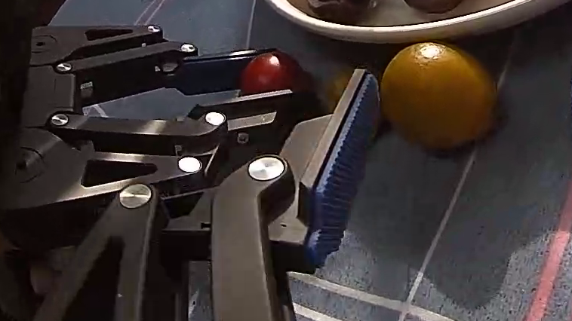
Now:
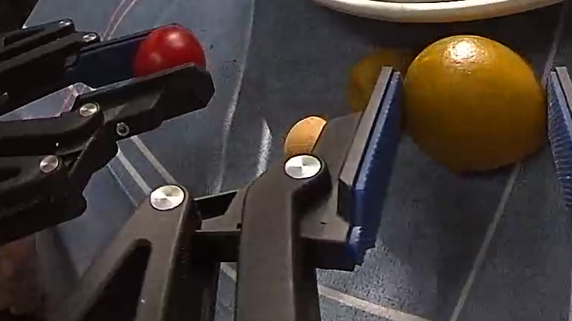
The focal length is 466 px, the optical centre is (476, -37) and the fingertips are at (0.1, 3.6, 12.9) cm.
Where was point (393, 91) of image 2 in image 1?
[363, 94]
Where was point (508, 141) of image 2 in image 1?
[465, 133]
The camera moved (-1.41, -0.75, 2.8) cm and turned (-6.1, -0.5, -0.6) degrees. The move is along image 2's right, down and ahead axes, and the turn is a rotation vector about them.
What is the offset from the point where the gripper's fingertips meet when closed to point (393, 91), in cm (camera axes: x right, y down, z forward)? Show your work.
Same point in image 1: (363, 94)
Lens distortion: small
With the camera's turn undone = (363, 94) rotated by (6.1, 0.5, 0.6) degrees = (369, 40)
Disparity in y = 40 - 91 = -51 px
Pixels from centre = 40 - (-37) = 77 px
Depth = (focal length × move down - pixels from centre × move ahead) / disparity = (466 × (-0.75) - 77 × 2.8) / (-51) = (-349.5 - 215.6) / (-51) = -565.1 / (-51) = 11.1 cm
Right of the camera ≈ -2.0 cm
Down from the camera ≈ 3.2 cm
Offset = (right, down, depth) - fingertips = (-2.0, 3.2, 11.1) - (0.1, 3.6, 12.9) = (-2.1, -0.4, -1.8) cm
Between the fingers? maybe
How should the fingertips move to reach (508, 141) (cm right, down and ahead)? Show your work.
Same point in image 1: (465, 133)
Lens distortion: small
With the camera's turn undone = (465, 133) rotated by (6.1, 0.5, 0.6) degrees = (468, 79)
Disparity in y = 79 - 141 = -62 px
Pixels from centre = 79 - (-37) = 116 px
Depth = (focal length × move down - pixels from centre × move ahead) / disparity = (466 × (-0.75) - 116 × 2.8) / (-62) = (-349.5 - 324.8) / (-62) = -674.3 / (-62) = 10.9 cm
Right of the camera ≈ 0.8 cm
Down from the camera ≈ 4.4 cm
Offset = (right, down, depth) - fingertips = (0.8, 4.4, 10.9) - (0.1, 3.6, 12.9) = (0.7, 0.8, -2.0) cm
Between the fingers? yes
